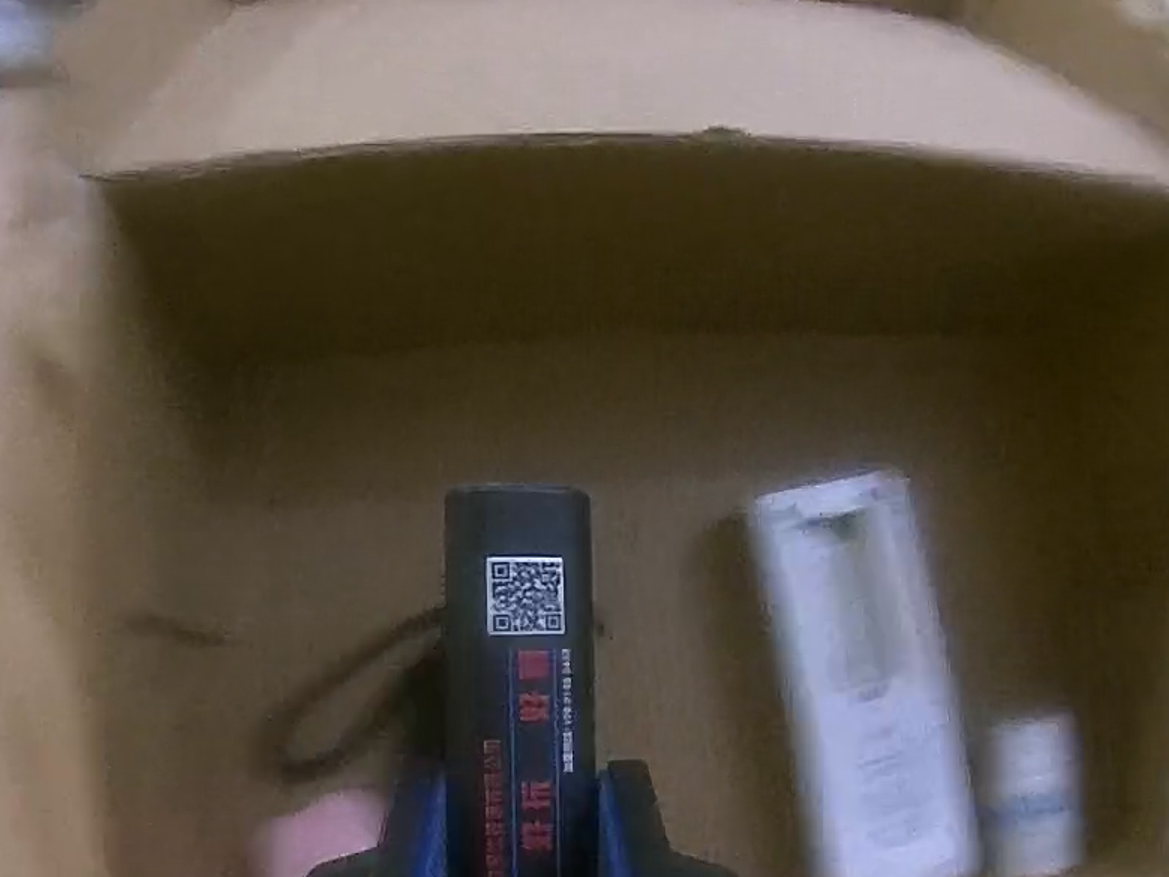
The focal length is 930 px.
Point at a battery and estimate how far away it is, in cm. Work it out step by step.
Pixel: (519, 546)
Edge pixels: (447, 781), (595, 778)
Apparent span = √((595 - 447)² + (781 - 778)²) = 148 px
Physical span ≈ 1.9 cm
Distance = focal length · physical span / apparent span = 930 · 1.9 / 148 = 11.9 cm
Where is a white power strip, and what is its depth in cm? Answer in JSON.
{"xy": [870, 688], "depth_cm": 23.5}
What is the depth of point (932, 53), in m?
0.24
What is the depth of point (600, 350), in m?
0.26
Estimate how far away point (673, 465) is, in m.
0.26
